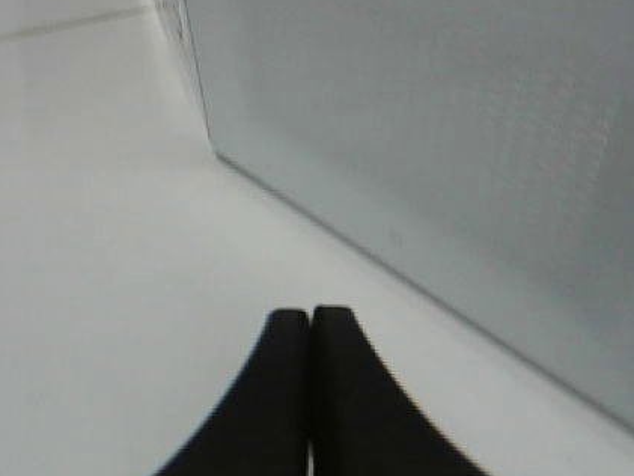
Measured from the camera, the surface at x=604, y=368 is 0.39 meters away.
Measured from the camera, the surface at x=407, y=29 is 0.34 meters away.
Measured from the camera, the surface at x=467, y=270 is 0.42 meters away.
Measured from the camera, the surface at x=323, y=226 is 0.52 meters away.
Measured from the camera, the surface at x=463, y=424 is 0.42 meters away.
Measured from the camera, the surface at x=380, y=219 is 0.46 meters away.
